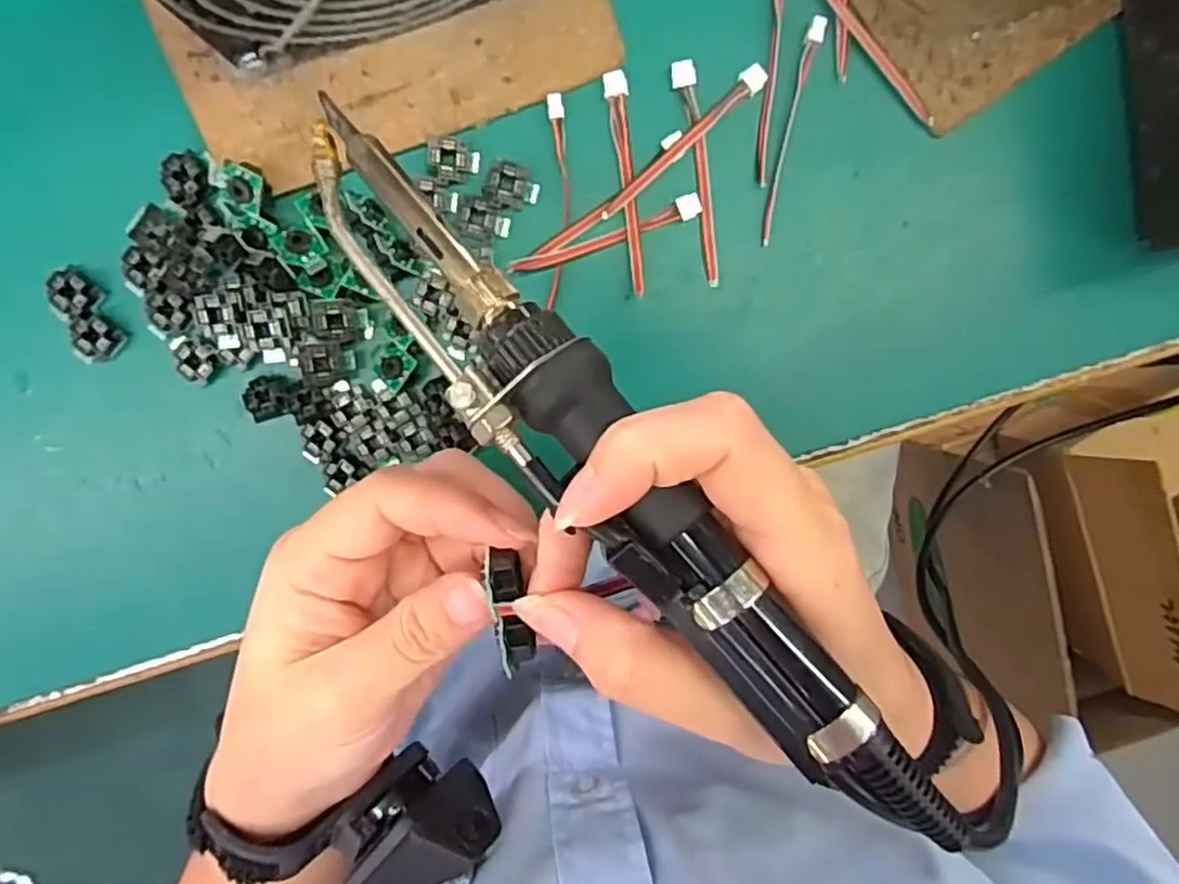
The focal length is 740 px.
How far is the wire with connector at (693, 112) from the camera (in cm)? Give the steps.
Endpoints: (681, 60), (716, 287)
Physical span ≈ 8.3 cm
Span in pixels = √((716 − 681)² + (287 − 60)²) = 230 px
Distance = focal length × physical span / span in pixels = 740 × 8.3 / 230 = 26.7 cm
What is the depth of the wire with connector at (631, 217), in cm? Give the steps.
Endpoints: (614, 69), (634, 294)
Physical span ≈ 8.1 cm
Span in pixels = √((634 − 614)² + (294 − 69)²) = 226 px
Distance = focal length × physical span / span in pixels = 740 × 8.1 / 226 = 26.5 cm
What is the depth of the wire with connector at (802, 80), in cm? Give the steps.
Endpoints: (822, 14), (761, 241)
Physical span ≈ 8.4 cm
Span in pixels = √((822 − 761)² + (241 − 14)²) = 235 px
Distance = focal length × physical span / span in pixels = 740 × 8.4 / 235 = 26.5 cm
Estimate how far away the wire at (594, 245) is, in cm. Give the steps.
Endpoints: (510, 272), (698, 199)
Physical span ≈ 7.3 cm
Span in pixels = √((698 − 510)² + (272 − 199)²) = 202 px
Distance = focal length × physical span / span in pixels = 740 × 7.3 / 202 = 26.7 cm
